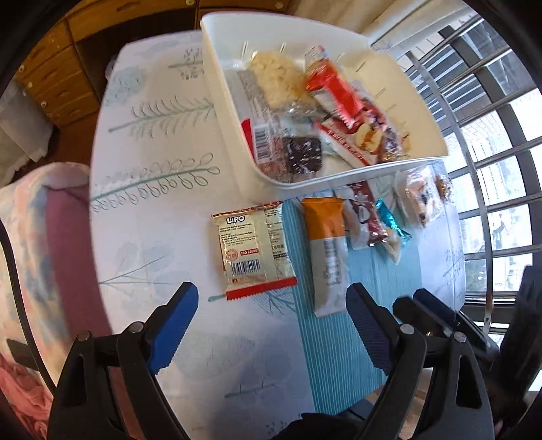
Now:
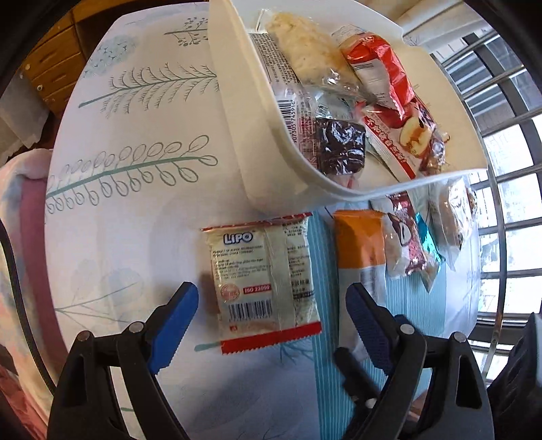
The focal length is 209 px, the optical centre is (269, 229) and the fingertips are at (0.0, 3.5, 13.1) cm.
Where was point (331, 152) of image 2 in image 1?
[295, 159]
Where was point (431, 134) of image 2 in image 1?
[381, 135]
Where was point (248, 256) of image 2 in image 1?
[242, 230]
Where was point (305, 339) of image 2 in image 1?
[285, 288]
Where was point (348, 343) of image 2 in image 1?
[321, 298]
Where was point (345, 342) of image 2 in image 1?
[319, 297]
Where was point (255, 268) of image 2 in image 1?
[247, 238]
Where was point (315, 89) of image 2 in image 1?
[283, 115]
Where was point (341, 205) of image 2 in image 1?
[309, 195]
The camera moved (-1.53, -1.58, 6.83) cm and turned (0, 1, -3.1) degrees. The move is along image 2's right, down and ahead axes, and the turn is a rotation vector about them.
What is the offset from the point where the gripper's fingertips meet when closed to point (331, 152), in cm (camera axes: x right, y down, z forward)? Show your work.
Same point in image 1: (295, 159)
Lens distortion: too large to triangulate
Depth ≈ 12.7 cm
Right of the camera ≈ 4.1 cm
Down from the camera ≈ -5.0 cm
Offset = (right, down, depth) - fingertips = (4.1, -5.0, 12.7) - (0.0, 3.5, 13.1) = (4.1, -8.5, -0.4) cm
Is that point where the fingertips would close? no
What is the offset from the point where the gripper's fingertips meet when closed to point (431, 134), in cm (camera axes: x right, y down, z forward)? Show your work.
Same point in image 1: (381, 135)
Lens distortion: too large to triangulate
Depth ≈ 13.5 cm
Right of the camera ≈ 14.9 cm
Down from the camera ≈ -8.8 cm
Offset = (right, down, depth) - fingertips = (14.9, -8.8, 13.5) - (0.0, 3.5, 13.1) = (14.9, -12.3, 0.4) cm
Is that point where the fingertips would close? no
